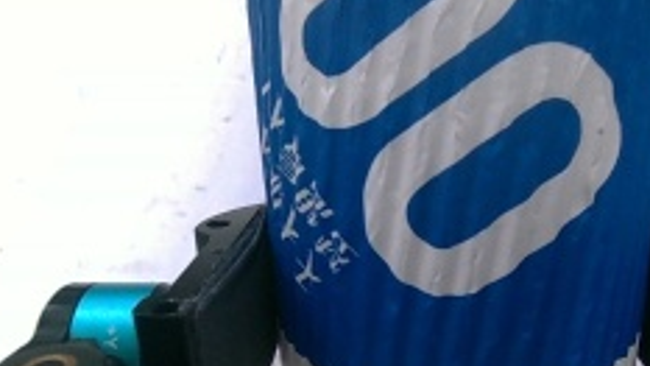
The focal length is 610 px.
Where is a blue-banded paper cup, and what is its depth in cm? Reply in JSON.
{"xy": [461, 29], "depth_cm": 6.5}
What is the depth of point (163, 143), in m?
0.29
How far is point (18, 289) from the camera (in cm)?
24.8
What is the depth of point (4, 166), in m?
0.29
